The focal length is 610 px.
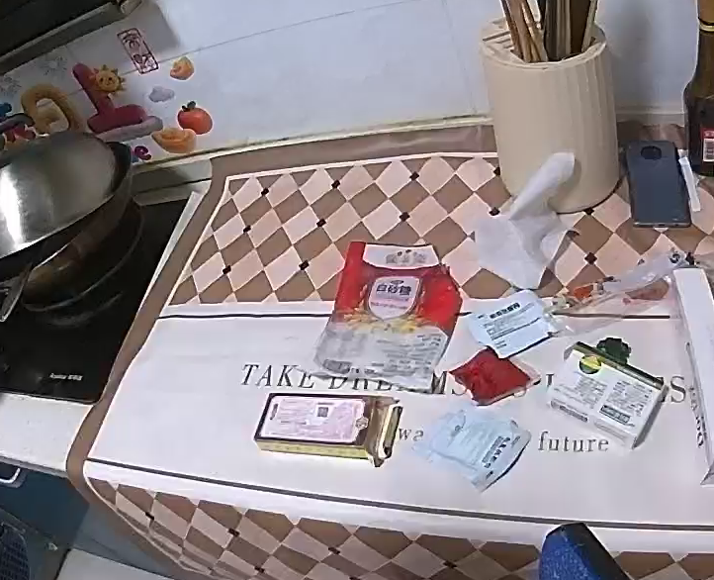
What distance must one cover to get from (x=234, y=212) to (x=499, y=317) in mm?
464

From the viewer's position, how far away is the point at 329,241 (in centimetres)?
80.3

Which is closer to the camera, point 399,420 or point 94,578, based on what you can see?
point 399,420

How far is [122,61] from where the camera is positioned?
88.0 cm

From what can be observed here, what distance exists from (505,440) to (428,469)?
0.08 metres

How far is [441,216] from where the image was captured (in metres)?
0.78

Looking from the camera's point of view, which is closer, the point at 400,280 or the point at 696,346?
the point at 696,346

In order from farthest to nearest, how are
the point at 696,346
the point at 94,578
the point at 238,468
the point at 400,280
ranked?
1. the point at 94,578
2. the point at 400,280
3. the point at 238,468
4. the point at 696,346

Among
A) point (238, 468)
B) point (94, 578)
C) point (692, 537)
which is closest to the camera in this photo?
point (692, 537)

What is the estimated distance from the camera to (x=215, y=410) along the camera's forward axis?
66.3 centimetres

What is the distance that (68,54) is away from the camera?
0.88 metres

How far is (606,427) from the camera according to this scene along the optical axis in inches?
20.23

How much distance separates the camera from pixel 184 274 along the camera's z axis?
85.6 cm

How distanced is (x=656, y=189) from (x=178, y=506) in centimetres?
67.8

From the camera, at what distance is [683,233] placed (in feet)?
2.08

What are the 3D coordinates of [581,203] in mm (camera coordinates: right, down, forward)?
(272, -108, 700)

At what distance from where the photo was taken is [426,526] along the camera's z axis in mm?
505

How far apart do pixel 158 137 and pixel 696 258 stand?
2.767ft

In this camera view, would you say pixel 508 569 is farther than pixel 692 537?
Yes

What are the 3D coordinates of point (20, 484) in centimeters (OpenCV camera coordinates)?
(-53.3, 30.3, 83.0)

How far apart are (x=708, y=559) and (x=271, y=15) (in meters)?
0.81

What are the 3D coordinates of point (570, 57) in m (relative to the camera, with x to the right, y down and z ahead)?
(0.227, -0.246, 0.585)

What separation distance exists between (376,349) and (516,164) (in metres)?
0.28
